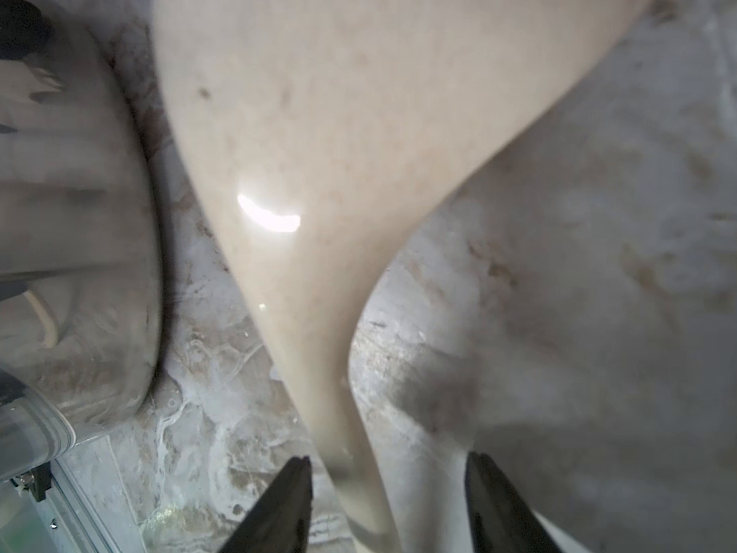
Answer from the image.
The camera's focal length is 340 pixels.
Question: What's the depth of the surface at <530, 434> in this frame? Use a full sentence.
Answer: By my estimate, the surface at <530, 434> is 8.6 centimetres from the camera.

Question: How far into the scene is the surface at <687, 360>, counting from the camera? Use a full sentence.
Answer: The surface at <687, 360> lies at roughly 6.6 centimetres from the camera.

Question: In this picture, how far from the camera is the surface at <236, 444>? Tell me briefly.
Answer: The surface at <236, 444> sits 16.5 centimetres from the camera.

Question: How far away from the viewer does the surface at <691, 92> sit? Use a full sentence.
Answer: The estimated depth of the surface at <691, 92> from the camera is 6.0 centimetres.

